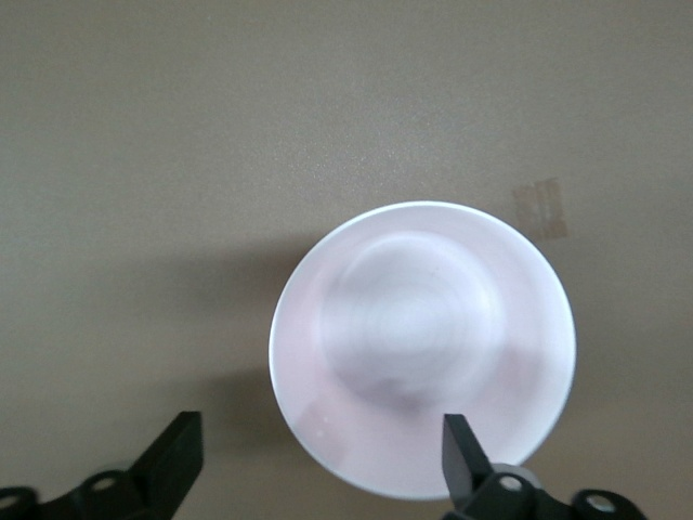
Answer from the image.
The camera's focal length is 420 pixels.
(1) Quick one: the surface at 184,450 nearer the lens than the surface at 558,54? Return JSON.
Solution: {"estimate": true}
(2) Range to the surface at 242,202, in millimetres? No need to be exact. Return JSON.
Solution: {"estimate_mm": 201}
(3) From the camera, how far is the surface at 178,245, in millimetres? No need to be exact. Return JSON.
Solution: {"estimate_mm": 203}
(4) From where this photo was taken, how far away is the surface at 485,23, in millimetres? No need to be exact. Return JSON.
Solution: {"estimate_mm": 193}
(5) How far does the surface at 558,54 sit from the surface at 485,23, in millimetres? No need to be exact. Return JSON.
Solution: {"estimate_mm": 37}
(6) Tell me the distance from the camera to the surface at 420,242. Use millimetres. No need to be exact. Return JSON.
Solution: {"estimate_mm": 199}
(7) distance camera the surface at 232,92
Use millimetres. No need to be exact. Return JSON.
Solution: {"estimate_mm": 195}
